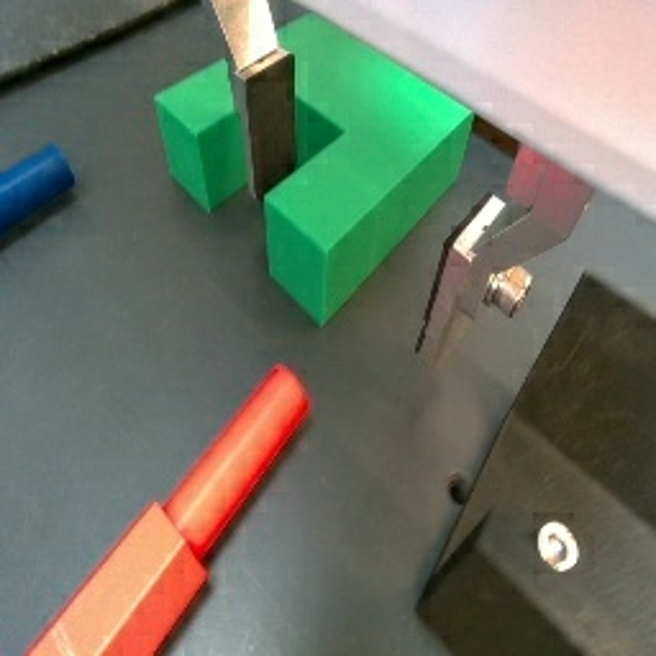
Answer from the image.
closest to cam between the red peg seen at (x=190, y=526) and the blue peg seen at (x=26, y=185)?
The red peg.
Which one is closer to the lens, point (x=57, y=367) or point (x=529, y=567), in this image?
Point (x=529, y=567).
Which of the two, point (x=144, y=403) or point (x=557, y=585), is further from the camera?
Point (x=144, y=403).
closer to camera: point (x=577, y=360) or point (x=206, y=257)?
Point (x=577, y=360).
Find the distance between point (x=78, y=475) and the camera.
122 millimetres.
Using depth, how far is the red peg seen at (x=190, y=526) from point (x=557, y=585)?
80 millimetres.
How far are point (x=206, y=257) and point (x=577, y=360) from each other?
138 millimetres.
